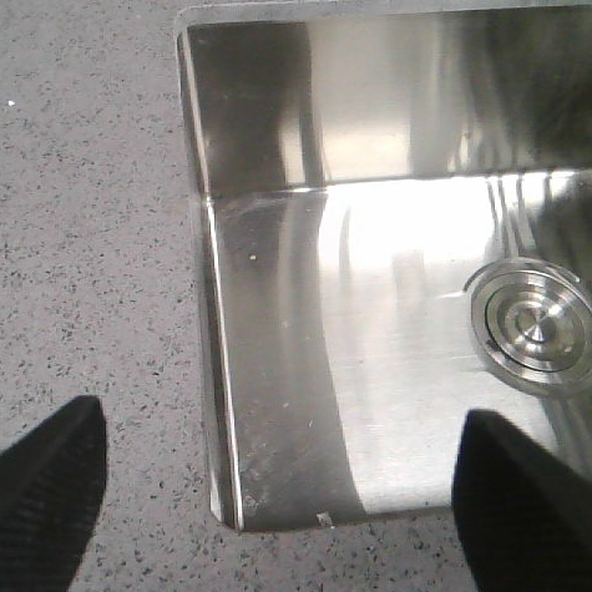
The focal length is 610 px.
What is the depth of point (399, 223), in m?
0.58
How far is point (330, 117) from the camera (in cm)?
53.2
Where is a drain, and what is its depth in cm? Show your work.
Position in the image: (541, 339)
Opposite edges: (520, 258), (554, 394)
Size in the image = √((554 - 520)² + (394 - 258)²) = 140 px
True size ≈ 12.5 cm
Distance from the camera = focal length × true size / size in the image = 610 × 12.5 / 140 = 54.5 cm
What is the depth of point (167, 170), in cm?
34.5
